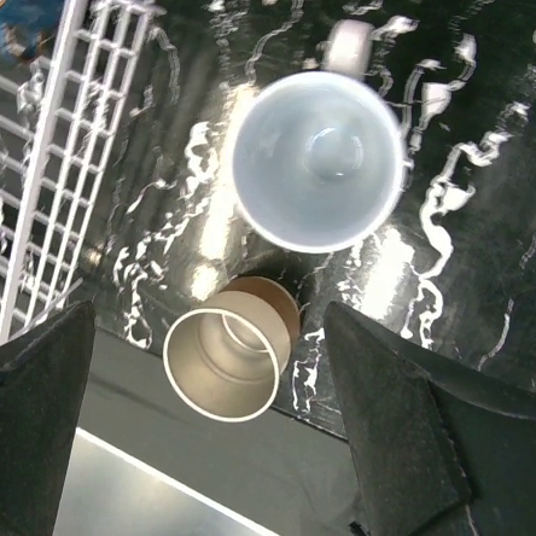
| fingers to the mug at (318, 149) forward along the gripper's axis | 6.2 inches |
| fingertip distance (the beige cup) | 8.6 inches |
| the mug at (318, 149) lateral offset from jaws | right: 2.7 inches |
